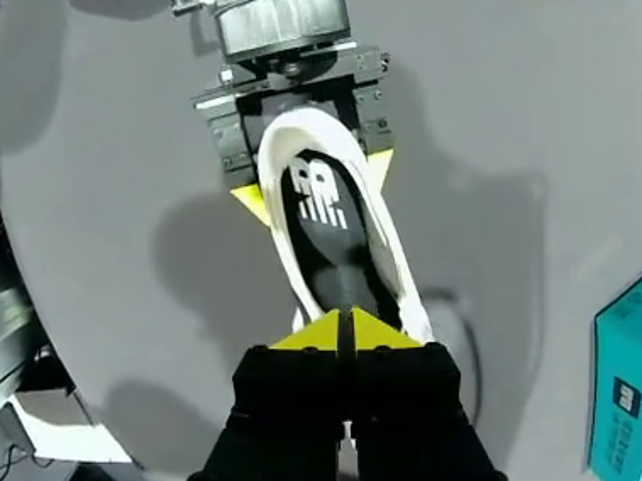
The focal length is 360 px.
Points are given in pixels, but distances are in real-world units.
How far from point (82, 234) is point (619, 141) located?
0.60m

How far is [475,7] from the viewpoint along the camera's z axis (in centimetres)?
27.1

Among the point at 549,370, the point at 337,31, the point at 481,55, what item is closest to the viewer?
the point at 337,31

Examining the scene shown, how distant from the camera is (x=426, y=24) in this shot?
0.901ft

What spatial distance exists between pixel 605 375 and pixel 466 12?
0.48 meters

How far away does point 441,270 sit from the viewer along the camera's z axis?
32.1 centimetres

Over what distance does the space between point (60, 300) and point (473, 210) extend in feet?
1.44

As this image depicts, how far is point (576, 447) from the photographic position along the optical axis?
0.40m

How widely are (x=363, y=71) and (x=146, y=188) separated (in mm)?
214

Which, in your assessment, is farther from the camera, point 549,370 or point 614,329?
point 549,370

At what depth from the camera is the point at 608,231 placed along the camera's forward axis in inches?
12.74

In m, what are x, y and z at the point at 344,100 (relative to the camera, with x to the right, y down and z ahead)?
(0.017, -0.103, 0.250)

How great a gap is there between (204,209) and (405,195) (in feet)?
0.58

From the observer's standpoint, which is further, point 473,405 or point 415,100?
point 473,405

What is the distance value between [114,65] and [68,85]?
0.06 metres

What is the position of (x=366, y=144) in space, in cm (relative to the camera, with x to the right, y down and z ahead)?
(3.1, -6.6, 24.1)

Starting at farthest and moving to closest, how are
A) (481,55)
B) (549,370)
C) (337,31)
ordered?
(549,370) → (481,55) → (337,31)

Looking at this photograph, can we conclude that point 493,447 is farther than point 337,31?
Yes

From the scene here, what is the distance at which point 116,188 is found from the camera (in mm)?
295

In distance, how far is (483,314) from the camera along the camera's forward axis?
1.094 ft

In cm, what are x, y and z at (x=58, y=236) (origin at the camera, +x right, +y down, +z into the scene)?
(-27.3, 0.8, 30.2)

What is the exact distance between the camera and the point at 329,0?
5.35 inches

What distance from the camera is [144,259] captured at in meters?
0.31
